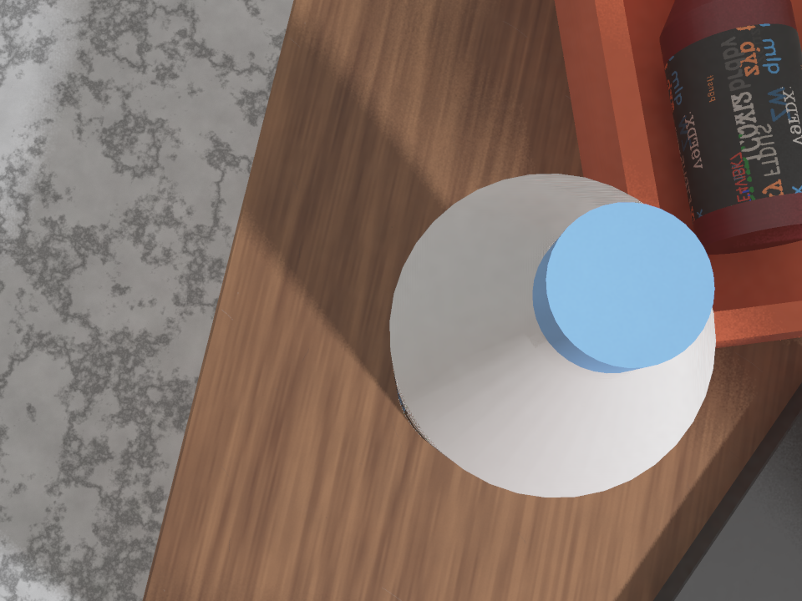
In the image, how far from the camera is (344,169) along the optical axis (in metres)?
0.475

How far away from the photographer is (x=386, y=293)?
465 mm

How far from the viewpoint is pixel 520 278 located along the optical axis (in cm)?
17.9

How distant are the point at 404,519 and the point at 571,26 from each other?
0.280 m

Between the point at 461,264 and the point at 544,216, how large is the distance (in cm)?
2.3

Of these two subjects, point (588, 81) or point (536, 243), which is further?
point (588, 81)

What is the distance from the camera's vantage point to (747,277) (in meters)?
0.463

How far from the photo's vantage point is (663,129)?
47.5 centimetres

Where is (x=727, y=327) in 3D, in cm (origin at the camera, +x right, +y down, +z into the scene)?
(14.9, 1.2, 38.7)

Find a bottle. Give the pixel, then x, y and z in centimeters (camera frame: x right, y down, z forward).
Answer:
(554,335), at (2.8, 0.6, 15.7)

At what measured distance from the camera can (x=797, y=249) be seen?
466mm

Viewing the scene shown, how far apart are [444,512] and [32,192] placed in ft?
2.808

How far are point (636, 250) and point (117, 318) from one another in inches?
39.54

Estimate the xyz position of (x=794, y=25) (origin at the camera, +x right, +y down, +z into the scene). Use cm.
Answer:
(19.9, -13.9, 42.7)

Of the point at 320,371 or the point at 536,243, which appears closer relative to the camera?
the point at 536,243

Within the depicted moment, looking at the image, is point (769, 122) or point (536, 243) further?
point (769, 122)

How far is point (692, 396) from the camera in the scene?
21.3cm

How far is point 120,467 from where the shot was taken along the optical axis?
1.046 m
